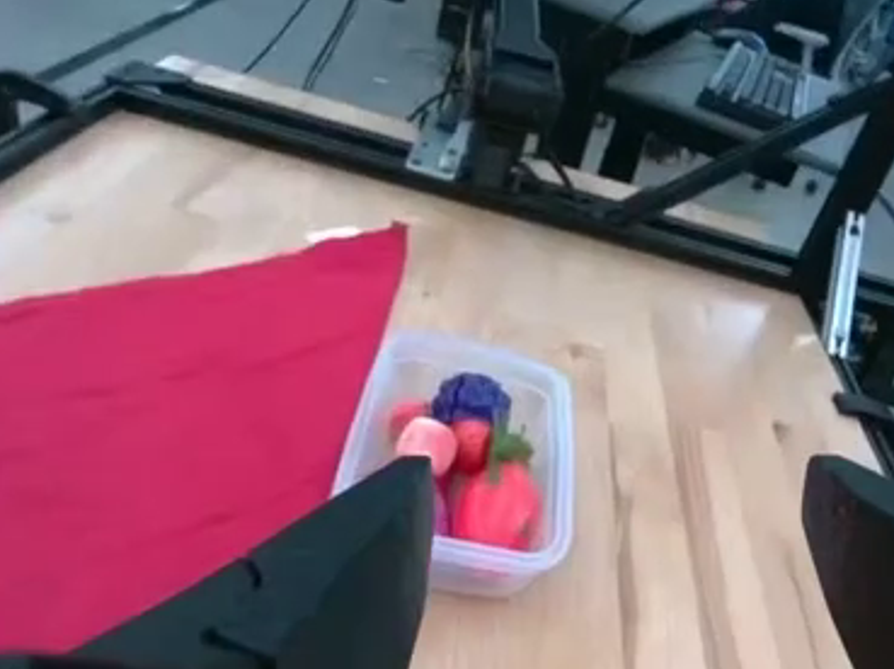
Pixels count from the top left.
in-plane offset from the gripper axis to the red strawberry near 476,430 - 2.2 inches to the left and 5.2 inches down.
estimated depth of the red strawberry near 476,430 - 17.5 inches.
